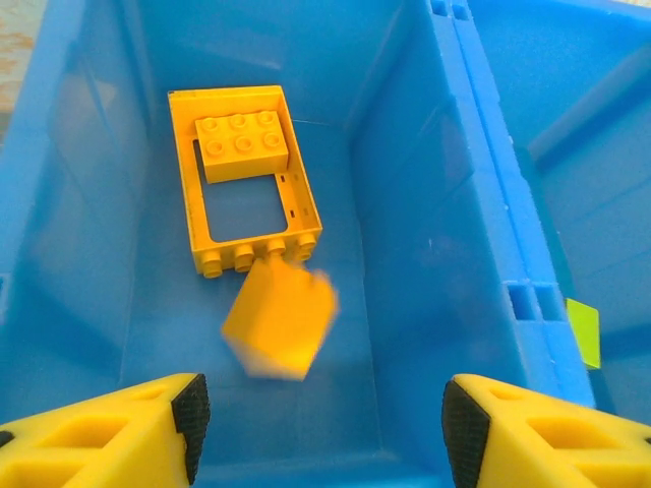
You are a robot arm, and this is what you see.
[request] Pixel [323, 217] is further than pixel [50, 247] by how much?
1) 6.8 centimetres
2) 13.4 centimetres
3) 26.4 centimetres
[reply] 2)
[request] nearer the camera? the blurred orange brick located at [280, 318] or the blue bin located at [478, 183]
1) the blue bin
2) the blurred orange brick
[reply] 1)
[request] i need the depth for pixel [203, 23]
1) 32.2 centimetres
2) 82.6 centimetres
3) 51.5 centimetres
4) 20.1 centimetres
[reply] 4)
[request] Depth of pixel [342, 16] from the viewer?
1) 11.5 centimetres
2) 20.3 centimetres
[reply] 2)
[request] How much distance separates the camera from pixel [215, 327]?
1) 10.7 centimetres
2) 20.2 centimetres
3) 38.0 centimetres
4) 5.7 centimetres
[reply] 2)
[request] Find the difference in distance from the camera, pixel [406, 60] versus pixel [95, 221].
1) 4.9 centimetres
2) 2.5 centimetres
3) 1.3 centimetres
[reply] 1)
